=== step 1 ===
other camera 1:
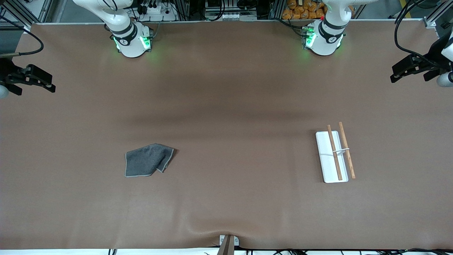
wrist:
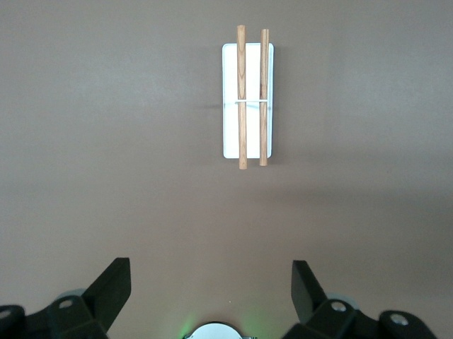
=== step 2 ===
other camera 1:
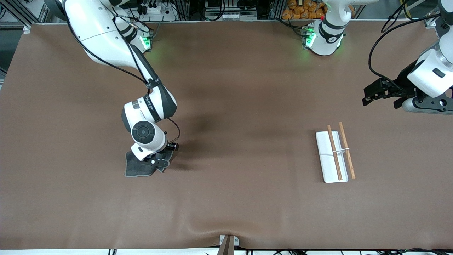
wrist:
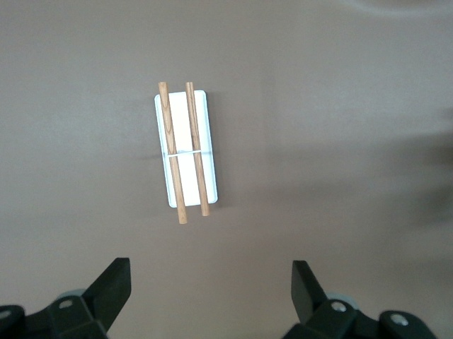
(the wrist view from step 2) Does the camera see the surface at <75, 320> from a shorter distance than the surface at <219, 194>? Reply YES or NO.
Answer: YES.
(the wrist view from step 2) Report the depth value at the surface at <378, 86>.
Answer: 603 mm, roughly.
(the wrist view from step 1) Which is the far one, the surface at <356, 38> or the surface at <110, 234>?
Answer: The more distant is the surface at <110, 234>.
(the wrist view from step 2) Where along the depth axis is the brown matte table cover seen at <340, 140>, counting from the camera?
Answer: Maybe 612 mm.
